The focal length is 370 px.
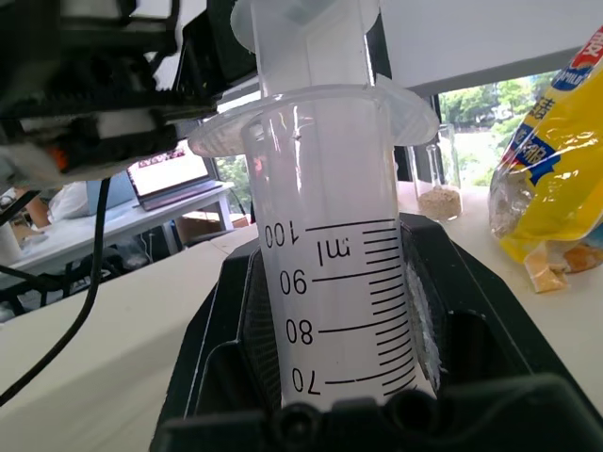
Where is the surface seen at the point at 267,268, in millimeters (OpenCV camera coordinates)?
(-6, 9, 81)

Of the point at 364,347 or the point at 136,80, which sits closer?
the point at 364,347

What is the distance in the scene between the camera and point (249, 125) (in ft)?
0.274

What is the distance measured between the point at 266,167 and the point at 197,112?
0.084 metres

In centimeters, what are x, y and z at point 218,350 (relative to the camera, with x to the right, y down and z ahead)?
(-1.3, 2.1, 6.1)

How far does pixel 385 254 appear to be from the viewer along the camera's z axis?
7.8 centimetres

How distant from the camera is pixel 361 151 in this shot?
7.8 centimetres

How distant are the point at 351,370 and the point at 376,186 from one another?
39 mm

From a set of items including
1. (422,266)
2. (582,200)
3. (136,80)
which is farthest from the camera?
(582,200)

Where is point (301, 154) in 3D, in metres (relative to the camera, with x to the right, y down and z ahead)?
(0.001, -0.015, 0.077)

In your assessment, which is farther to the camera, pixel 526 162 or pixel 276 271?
pixel 526 162

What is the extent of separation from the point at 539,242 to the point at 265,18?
0.824 feet

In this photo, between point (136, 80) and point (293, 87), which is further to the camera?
point (136, 80)

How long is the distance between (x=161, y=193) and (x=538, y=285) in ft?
3.274

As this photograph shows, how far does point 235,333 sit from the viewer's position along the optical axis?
6.4cm

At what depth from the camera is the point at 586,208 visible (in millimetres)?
232

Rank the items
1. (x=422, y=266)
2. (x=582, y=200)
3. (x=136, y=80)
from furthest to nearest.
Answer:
(x=582, y=200), (x=136, y=80), (x=422, y=266)

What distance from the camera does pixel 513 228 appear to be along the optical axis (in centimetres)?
26.3

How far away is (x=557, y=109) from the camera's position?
247 millimetres

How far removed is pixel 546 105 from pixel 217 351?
0.303 meters

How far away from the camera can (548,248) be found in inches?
9.96

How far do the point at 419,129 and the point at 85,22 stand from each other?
101 millimetres

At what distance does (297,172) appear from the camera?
0.252ft
